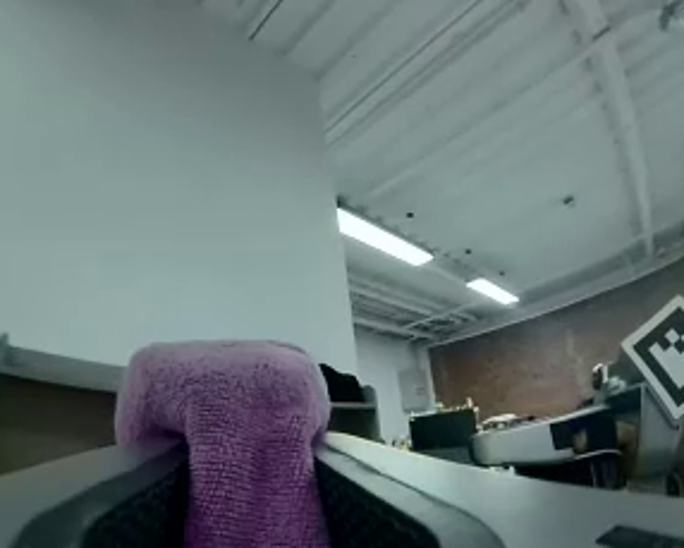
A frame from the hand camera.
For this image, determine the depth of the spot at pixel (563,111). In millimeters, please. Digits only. 2198
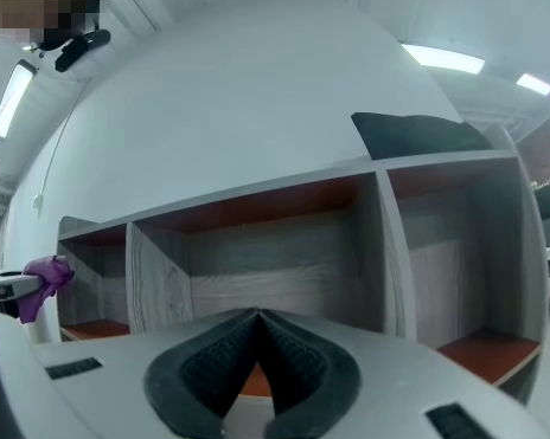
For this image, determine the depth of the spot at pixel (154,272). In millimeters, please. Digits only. 221
